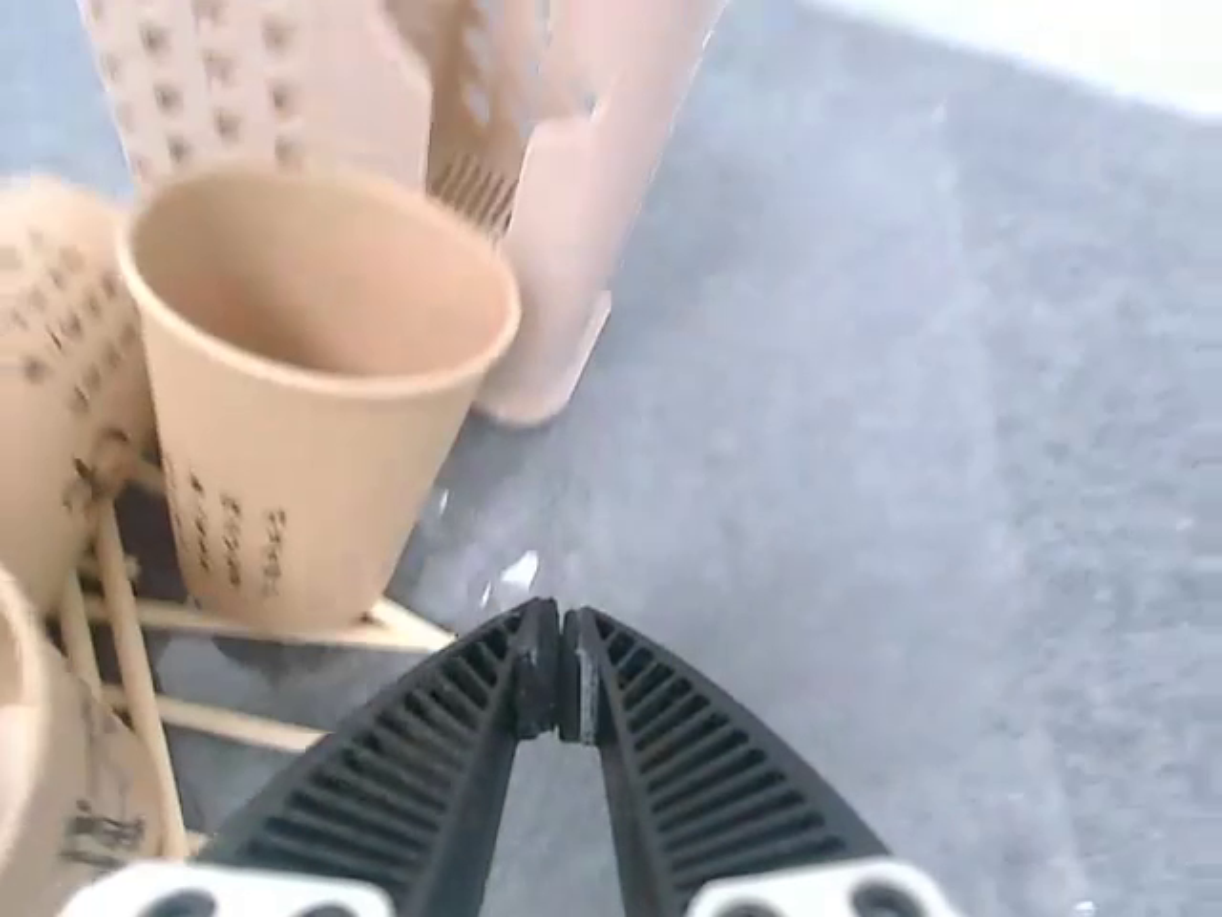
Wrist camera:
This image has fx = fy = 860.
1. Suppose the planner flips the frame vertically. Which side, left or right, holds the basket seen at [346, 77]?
left
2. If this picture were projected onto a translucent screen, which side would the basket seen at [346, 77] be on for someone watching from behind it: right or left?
right
